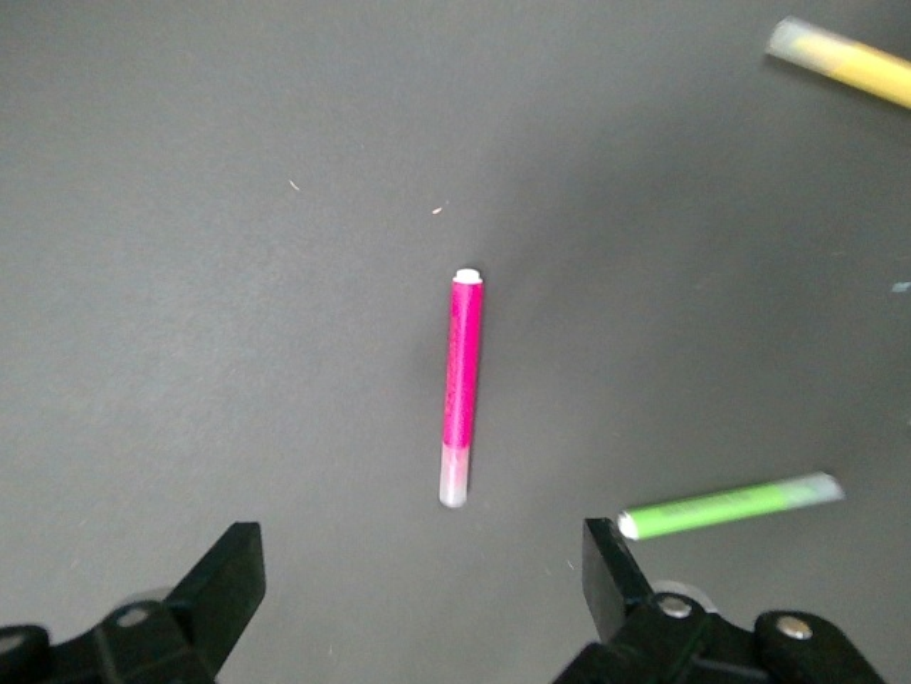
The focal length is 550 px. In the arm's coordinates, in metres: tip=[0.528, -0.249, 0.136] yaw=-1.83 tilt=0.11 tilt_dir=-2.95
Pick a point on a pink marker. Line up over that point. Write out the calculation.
Pink marker: pixel (461, 386)
Going straight down, the gripper lands at: (429, 407)
Gap right in the picture ≈ 0.018 m
Gap up in the picture ≈ 0.013 m
Picture right, in the arm's axes = (cos(yaw), sin(yaw)) = (cos(-1.83), sin(-1.83)) = (-0.256, -0.967)
Picture up, in the arm's axes = (-sin(yaw), cos(yaw)) = (0.967, -0.256)
Move = gap right * picture right + gap up * picture up = 0.018 * (-0.256, -0.967) + 0.013 * (0.967, -0.256) = (0.008, -0.021) m
Goal = tip + move = (0.528, -0.249) + (0.008, -0.021) = (0.536, -0.270) m
Length of the move = sqrt(0.008^2 + (-0.021)^2) = 0.022 m
Lined up already (within 0.02 m)? 0.022 >= 0.02, so no
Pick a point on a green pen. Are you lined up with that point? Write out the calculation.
Green pen: pixel (728, 503)
Going straight down, the gripper lands at: (429, 407)
Gap right in the picture ≈ 0.178 m
Gap up in the picture ≈ -0.065 m
Picture right, in the arm's axes = (cos(yaw), sin(yaw)) = (cos(-1.83), sin(-1.83)) = (-0.256, -0.967)
Picture up, in the arm's axes = (-sin(yaw), cos(yaw)) = (0.967, -0.256)
Move = gap right * picture right + gap up * picture up = 0.178 * (-0.256, -0.967) + (-0.065) * (0.967, -0.256) = (-0.108, -0.155) m
Goal = tip + move = (0.528, -0.249) + (-0.108, -0.155) = (0.420, -0.404) m
Length of the move = sqrt((-0.108)^2 + (-0.155)^2) = 0.189 m
Lined up (within 0.02 m)? 0.189 >= 0.02, so no
